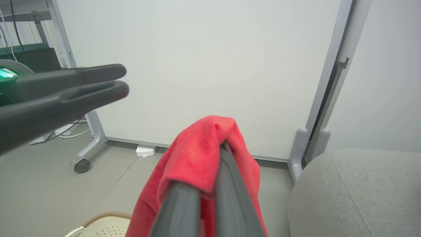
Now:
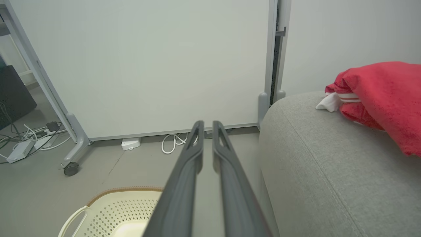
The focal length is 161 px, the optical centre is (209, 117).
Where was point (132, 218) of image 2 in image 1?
out of view
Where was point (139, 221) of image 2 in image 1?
out of view
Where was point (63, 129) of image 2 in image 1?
[85, 119]
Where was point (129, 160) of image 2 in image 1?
[140, 170]
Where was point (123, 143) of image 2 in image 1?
[138, 149]
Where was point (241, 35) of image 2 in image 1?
[291, 59]
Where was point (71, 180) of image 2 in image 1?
[79, 179]
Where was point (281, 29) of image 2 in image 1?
[343, 60]
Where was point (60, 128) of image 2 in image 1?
[83, 118]
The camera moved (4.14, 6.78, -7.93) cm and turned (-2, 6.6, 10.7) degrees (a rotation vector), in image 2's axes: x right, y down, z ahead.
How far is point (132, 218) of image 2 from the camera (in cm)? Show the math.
Match in image 1: out of view, so can't triangulate
Estimated depth ≈ 51.2 cm
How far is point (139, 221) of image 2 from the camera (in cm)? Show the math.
Match in image 1: out of view, so can't triangulate
Estimated depth ≈ 51.3 cm
